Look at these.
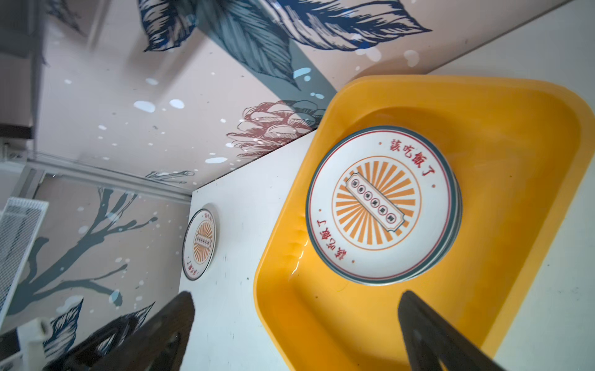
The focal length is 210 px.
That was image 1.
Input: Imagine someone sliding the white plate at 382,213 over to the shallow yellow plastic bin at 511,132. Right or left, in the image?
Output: right
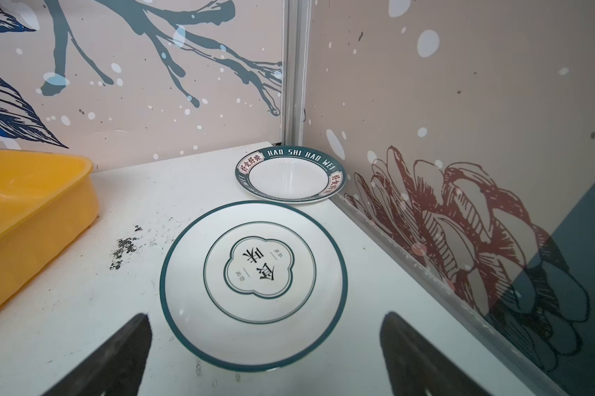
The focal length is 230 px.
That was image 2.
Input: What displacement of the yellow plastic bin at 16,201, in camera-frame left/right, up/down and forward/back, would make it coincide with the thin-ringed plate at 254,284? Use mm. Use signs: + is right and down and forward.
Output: +351, +75, -99
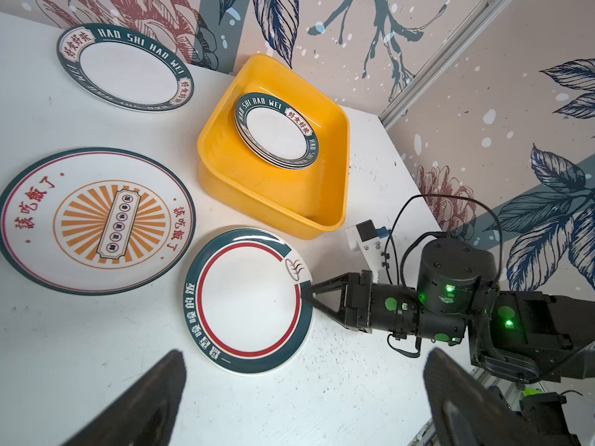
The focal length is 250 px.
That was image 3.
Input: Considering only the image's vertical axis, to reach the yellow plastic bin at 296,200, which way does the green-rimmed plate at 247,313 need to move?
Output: up
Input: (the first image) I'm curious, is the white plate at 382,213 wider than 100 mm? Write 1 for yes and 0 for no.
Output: 1
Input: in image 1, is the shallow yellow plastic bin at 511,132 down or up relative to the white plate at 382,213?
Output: up
